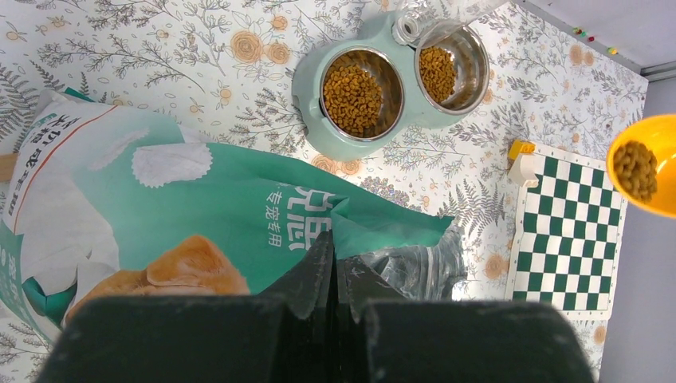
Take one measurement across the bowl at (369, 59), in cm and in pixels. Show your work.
Actual span ≈ 12.0 cm
Edges: (361, 46), (361, 141)
Span in pixels = 141 - 46 = 95 px
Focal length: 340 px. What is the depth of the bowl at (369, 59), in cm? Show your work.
Depth = focal length × actual span / span in pixels = 340 × 12.0 / 95 = 42.9 cm
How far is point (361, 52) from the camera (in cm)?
44.0
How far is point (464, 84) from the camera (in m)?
0.529
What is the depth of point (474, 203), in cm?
58.6
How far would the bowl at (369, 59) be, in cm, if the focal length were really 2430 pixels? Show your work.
Depth = focal length × actual span / span in pixels = 2430 × 12.0 / 95 = 306.9 cm
